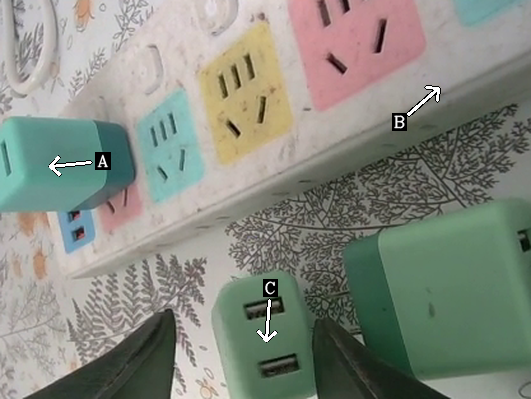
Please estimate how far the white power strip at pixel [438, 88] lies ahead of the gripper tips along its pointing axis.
~2.2 centimetres
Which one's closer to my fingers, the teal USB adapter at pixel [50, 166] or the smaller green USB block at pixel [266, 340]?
The smaller green USB block
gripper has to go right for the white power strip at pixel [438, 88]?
Yes
